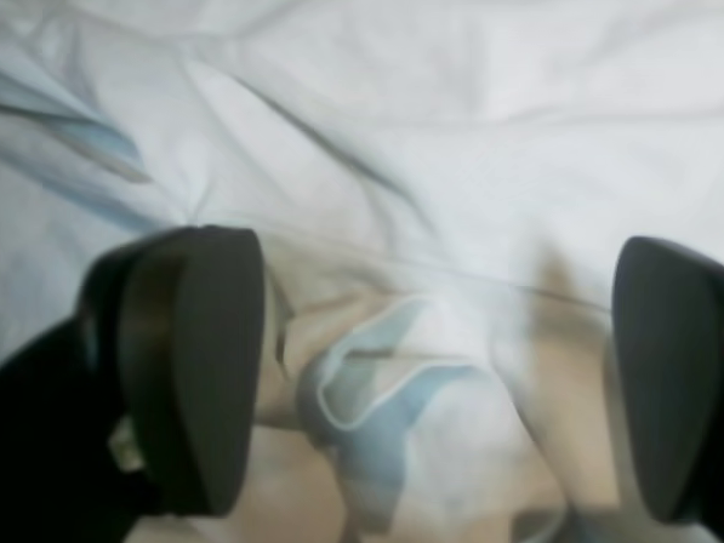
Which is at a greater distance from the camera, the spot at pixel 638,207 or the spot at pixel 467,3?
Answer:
Probably the spot at pixel 467,3.
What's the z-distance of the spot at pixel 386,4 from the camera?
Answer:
Roughly 23.7 cm.
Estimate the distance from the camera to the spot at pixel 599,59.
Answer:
19.8 cm from the camera.
